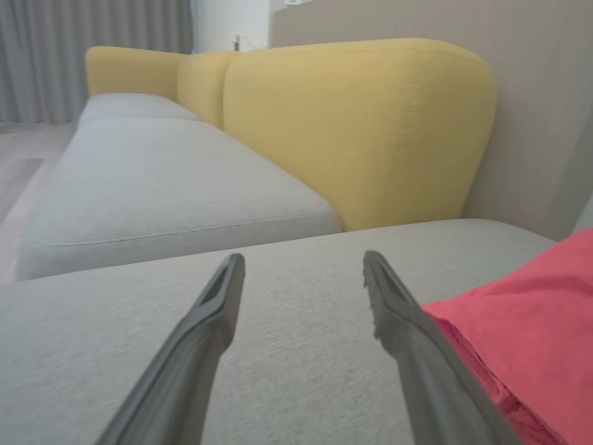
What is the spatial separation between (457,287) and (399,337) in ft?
0.96

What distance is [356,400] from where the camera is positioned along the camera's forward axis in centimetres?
19.0

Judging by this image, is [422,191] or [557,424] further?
[422,191]

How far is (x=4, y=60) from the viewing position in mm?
2559

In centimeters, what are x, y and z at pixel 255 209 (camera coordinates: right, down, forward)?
(-7.5, -2.3, 56.2)

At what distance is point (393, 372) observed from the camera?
212mm

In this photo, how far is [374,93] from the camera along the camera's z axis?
0.59 metres

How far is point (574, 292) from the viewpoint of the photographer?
8.41 inches

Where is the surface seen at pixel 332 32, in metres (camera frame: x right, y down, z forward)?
(0.143, -0.746, 1.198)

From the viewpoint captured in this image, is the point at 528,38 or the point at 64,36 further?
the point at 64,36

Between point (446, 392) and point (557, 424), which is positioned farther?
point (557, 424)

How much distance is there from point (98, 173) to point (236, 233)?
333 mm

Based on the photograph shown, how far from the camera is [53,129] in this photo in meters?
2.58

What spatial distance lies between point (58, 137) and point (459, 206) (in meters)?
2.86

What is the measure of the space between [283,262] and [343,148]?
0.41m

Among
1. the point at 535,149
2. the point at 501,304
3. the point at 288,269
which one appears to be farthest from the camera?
the point at 535,149

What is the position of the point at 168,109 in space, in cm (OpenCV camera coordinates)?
(-72.0, -63.9, 172.6)

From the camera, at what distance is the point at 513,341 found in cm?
20.0

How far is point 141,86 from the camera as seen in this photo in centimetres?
239.2

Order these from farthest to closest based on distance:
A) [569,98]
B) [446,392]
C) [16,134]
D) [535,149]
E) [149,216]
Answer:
[16,134] → [535,149] → [569,98] → [149,216] → [446,392]

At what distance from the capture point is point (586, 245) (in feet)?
0.78

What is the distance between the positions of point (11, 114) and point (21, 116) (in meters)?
0.07

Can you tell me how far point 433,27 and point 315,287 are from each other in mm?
850
